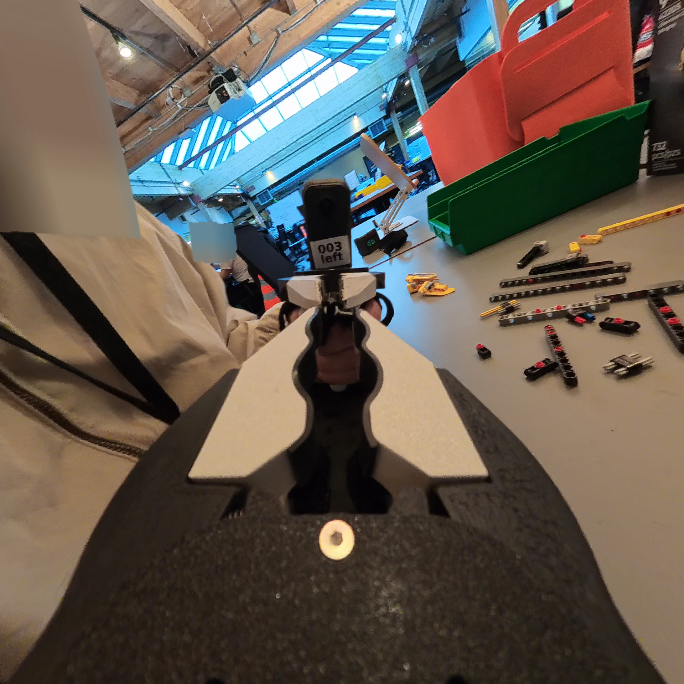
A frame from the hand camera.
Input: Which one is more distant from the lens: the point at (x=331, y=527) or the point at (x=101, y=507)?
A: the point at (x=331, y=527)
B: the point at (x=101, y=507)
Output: B: the point at (x=101, y=507)
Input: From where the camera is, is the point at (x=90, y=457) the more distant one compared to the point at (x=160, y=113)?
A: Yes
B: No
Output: B: No
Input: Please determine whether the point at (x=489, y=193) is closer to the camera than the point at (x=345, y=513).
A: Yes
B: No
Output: B: No
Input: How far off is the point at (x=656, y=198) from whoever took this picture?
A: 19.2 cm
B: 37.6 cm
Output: B: 37.6 cm
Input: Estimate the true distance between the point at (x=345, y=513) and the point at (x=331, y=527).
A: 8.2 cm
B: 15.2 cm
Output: B: 15.2 cm
